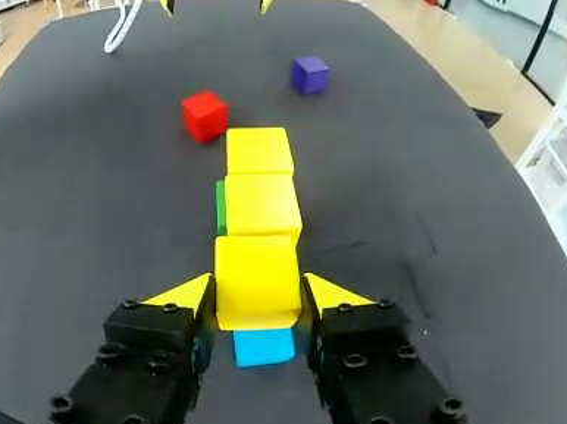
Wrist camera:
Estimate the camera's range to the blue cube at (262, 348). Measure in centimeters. It's roughly 14.9 centimeters from the lens.
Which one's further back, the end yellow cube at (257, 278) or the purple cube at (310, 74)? Probably the purple cube.
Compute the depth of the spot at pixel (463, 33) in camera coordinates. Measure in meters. Estimated at 2.794 meters.
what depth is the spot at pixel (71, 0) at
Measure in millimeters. I'd estimate 2316 millimeters.
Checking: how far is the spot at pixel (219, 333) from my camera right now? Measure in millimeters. The spot at pixel (219, 333) sits about 178 millimeters away.
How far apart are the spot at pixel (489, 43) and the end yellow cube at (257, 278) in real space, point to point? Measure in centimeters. Approximately 432.1 centimeters.
